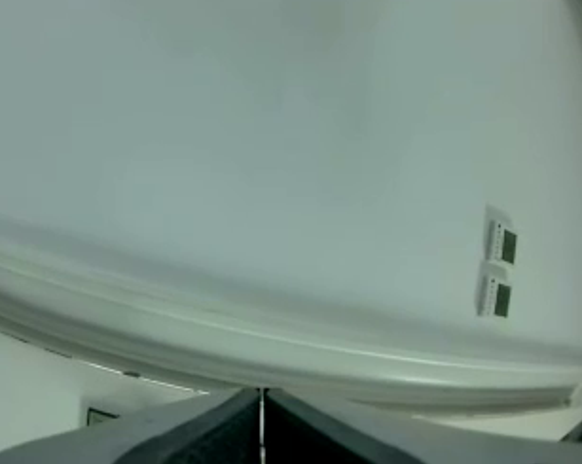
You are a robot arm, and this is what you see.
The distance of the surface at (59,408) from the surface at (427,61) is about 0.93 meters.
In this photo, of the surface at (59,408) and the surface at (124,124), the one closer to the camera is the surface at (59,408).
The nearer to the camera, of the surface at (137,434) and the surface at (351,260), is the surface at (137,434).
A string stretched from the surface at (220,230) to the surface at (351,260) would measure 0.21 meters.
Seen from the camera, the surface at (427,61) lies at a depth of 0.57 meters.
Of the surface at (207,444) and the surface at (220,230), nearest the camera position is the surface at (207,444).
